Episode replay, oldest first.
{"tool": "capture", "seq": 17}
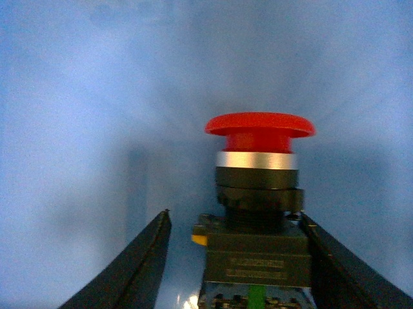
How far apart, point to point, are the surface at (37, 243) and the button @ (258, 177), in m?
0.102m
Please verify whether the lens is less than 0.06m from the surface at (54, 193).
Nope
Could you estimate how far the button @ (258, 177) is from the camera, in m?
0.080m
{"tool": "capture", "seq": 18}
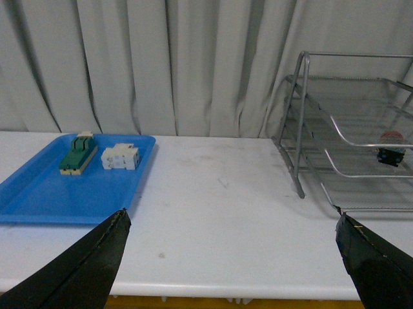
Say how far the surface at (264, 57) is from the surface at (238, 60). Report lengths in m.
0.062m
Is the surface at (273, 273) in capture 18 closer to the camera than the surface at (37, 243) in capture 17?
Nope
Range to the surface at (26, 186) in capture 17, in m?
0.116m
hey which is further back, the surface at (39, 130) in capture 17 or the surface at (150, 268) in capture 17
The surface at (39, 130) in capture 17
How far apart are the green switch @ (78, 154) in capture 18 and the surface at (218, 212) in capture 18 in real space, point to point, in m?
0.347m
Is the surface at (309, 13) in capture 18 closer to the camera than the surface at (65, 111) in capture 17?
Nope
